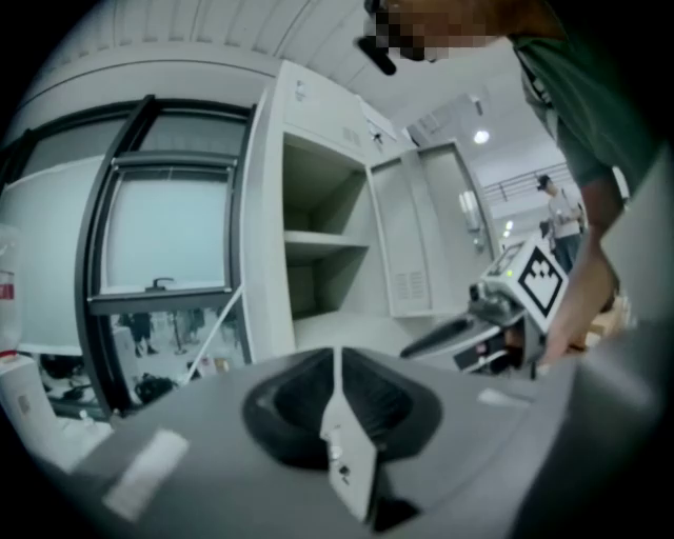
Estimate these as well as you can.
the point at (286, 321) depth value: 212 millimetres
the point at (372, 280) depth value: 420 millimetres
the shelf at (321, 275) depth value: 636 millimetres
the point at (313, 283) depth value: 698 millimetres
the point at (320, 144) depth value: 313 millimetres
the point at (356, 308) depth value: 472 millimetres
